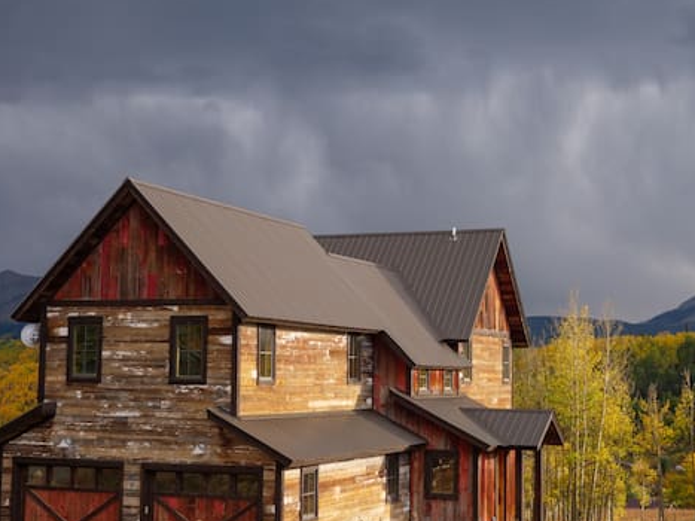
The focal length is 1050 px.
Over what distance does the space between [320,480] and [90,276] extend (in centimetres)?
759

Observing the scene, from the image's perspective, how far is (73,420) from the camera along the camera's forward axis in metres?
25.7

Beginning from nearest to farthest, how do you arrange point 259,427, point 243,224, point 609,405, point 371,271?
point 259,427 → point 243,224 → point 371,271 → point 609,405

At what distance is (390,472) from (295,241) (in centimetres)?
779

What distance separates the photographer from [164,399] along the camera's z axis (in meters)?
24.8

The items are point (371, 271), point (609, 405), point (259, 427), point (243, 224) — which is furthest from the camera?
point (609, 405)

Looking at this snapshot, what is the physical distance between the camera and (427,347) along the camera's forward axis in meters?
34.3

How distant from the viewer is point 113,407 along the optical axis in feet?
83.1

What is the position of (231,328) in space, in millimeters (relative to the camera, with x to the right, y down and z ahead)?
(-2703, 1578, 24371)

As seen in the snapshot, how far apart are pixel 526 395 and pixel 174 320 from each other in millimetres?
33817

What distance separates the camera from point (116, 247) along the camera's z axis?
2580 cm

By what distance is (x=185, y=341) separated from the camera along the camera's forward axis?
24914 mm

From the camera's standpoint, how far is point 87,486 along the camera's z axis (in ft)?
83.5

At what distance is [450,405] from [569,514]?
24.2 m

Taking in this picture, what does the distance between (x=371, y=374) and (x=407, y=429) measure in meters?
2.00

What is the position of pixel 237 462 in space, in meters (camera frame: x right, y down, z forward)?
(-2.52, 4.61, 23.94)

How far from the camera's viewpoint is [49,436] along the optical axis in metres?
25.9

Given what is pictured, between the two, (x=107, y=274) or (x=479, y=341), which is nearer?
(x=107, y=274)

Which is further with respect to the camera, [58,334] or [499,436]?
[499,436]

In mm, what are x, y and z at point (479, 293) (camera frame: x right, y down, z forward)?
(4779, 1210, 37813)

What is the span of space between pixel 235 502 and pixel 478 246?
61.5ft

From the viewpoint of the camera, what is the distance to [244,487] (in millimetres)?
23956

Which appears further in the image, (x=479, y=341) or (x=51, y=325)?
(x=479, y=341)
